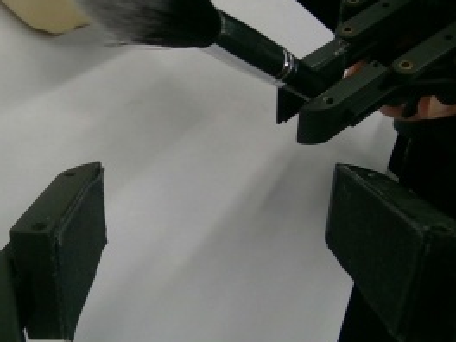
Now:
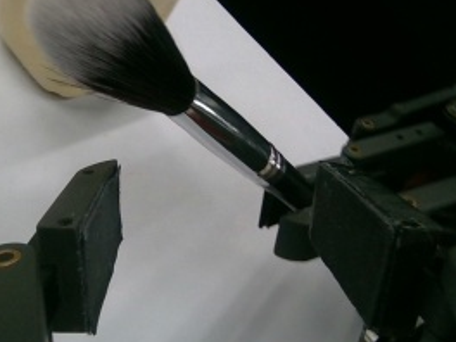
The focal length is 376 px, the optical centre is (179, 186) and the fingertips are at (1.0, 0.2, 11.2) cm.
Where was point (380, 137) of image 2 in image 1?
[368, 10]
